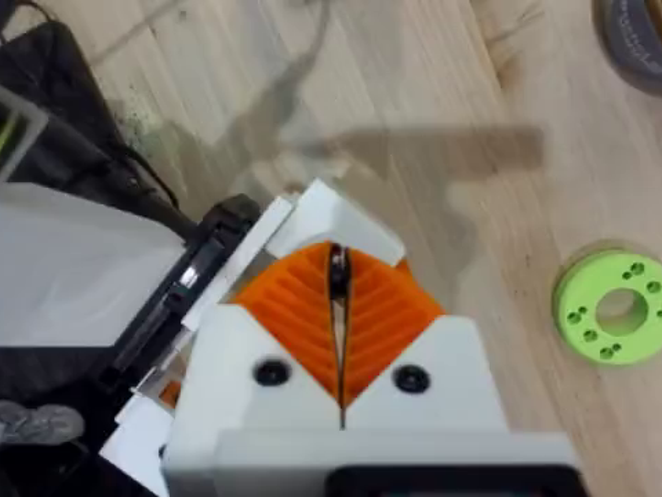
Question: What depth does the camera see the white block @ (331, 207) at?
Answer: 21.9 cm

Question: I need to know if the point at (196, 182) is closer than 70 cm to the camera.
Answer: yes

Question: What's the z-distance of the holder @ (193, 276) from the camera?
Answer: 21.5 cm

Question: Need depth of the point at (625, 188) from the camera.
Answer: 37.6 cm

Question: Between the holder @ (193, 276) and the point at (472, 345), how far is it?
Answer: 12.8 cm

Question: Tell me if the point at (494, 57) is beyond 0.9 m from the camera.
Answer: no

